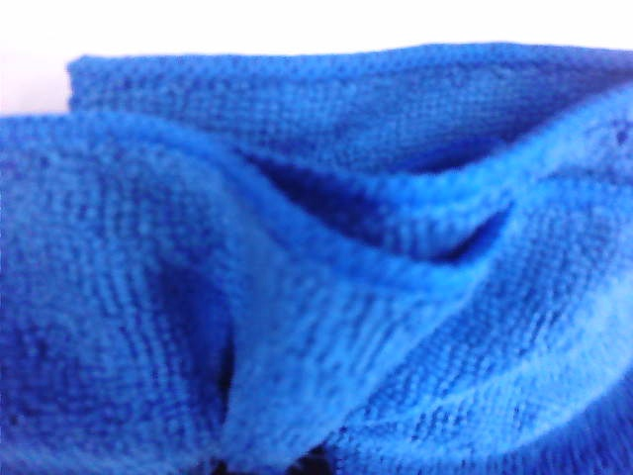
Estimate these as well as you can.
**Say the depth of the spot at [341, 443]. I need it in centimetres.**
8.1

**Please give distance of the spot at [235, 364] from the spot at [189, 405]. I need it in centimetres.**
1.1

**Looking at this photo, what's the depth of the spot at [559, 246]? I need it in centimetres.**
7.6

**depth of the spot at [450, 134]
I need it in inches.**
3.0

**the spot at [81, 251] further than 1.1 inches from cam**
Yes.

